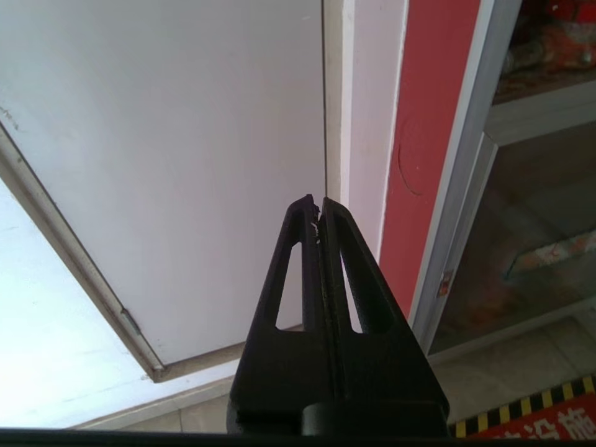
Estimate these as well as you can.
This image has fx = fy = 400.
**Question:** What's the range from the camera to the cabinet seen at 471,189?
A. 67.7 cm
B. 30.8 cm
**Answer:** A

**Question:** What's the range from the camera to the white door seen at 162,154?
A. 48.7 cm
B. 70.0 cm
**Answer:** B

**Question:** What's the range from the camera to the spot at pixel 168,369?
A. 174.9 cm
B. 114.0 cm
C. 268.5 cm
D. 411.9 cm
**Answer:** B

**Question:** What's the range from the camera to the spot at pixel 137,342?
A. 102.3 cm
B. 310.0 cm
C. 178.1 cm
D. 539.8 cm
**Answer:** A

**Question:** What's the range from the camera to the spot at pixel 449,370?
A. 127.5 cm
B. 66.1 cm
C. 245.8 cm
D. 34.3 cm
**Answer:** A

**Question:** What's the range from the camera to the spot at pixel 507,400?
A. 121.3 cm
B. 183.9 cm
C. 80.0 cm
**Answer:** A

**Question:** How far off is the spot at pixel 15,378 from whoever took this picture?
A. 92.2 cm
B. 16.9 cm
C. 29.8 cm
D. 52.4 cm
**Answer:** A

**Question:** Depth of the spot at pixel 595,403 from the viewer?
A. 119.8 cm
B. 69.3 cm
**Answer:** A

